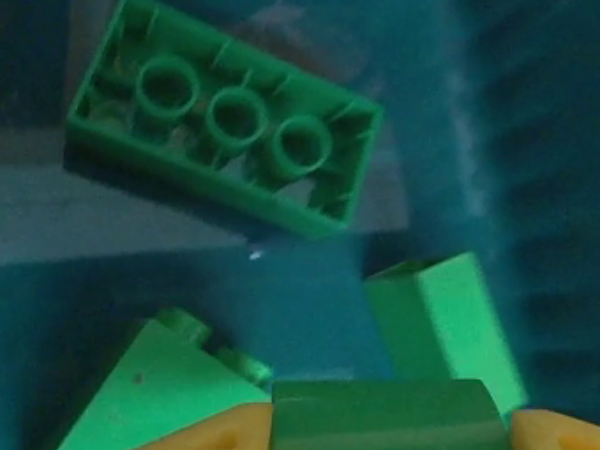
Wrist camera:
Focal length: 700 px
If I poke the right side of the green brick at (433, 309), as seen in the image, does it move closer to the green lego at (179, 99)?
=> yes
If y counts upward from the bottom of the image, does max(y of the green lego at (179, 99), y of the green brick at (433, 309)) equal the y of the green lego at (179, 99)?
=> yes
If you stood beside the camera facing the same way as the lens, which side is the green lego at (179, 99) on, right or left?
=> left
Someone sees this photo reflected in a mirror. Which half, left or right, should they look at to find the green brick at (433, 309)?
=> left
